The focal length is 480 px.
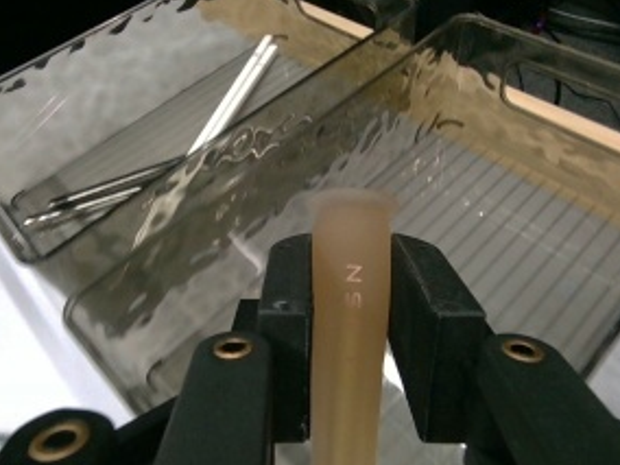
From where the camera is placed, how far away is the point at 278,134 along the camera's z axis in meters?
0.257

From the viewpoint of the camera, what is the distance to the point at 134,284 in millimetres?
202

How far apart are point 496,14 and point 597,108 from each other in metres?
1.285

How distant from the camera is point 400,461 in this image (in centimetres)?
20.5

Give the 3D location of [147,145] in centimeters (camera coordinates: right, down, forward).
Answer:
(-11.9, -6.4, 34.7)

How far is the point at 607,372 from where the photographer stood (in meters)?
0.217

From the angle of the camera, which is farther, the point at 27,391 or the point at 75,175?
the point at 75,175

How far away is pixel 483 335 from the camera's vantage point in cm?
6.9

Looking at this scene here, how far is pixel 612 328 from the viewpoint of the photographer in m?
0.228

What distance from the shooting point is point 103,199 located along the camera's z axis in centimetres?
31.4

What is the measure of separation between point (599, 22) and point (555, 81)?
4.678 feet

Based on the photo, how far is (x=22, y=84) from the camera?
0.974 ft

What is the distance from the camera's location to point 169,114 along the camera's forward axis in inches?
14.34

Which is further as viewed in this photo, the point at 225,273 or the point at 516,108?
the point at 516,108

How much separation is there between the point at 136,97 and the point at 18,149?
8.9 centimetres

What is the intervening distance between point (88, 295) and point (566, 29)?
1641mm

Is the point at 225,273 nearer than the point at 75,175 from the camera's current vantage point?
Yes

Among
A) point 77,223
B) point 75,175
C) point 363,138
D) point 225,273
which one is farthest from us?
point 75,175

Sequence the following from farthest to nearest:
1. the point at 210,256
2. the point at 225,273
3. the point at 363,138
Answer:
the point at 363,138 → the point at 225,273 → the point at 210,256

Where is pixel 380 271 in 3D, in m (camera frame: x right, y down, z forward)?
(0.013, 0.007, 0.086)

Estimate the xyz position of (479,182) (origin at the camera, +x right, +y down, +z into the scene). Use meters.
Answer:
(0.103, -0.031, 0.292)

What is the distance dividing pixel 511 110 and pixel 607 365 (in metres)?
0.152

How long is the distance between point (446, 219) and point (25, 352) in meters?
0.249
